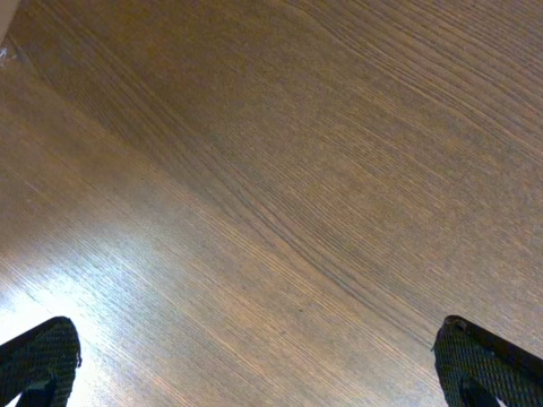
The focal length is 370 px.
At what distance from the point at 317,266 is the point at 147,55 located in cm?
24.5

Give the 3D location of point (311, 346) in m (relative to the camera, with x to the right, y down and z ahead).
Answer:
(0.035, 0.125, 0.320)

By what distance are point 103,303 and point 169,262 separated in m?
0.087

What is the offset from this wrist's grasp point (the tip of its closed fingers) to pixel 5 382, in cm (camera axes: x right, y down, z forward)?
(-4.7, 0.0, -2.8)

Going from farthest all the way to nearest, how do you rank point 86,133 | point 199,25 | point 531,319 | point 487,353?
point 86,133 > point 199,25 > point 531,319 > point 487,353

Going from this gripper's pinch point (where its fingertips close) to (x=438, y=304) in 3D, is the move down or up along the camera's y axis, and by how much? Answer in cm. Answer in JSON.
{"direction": "down", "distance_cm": 4.7}

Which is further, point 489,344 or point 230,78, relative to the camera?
point 230,78

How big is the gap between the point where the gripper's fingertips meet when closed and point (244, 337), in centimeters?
25.5

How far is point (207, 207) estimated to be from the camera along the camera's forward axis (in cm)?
33.2

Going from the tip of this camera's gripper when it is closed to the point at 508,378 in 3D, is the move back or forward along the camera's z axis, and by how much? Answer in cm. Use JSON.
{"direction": "back", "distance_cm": 2.6}

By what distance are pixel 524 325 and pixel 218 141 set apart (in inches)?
11.22

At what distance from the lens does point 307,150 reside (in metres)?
0.310

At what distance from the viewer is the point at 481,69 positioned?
0.278 meters

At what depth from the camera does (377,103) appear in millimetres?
295

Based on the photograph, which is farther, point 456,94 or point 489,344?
point 456,94

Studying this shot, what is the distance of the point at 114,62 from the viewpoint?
0.344 meters

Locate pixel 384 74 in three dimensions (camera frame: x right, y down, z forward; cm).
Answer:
(8.9, -10.3, 29.3)

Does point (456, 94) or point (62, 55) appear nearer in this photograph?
point (456, 94)

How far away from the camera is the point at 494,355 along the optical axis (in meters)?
0.073

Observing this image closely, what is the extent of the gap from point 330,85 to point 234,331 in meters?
0.232

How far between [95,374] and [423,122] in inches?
15.50

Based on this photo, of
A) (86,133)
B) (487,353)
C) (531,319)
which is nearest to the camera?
(487,353)

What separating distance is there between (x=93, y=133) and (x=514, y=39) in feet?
1.199

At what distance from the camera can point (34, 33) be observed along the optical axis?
0.362m

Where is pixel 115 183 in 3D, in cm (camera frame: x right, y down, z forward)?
(-15.1, -1.9, 35.1)

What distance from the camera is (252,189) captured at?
32.2cm

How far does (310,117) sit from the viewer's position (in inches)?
12.10
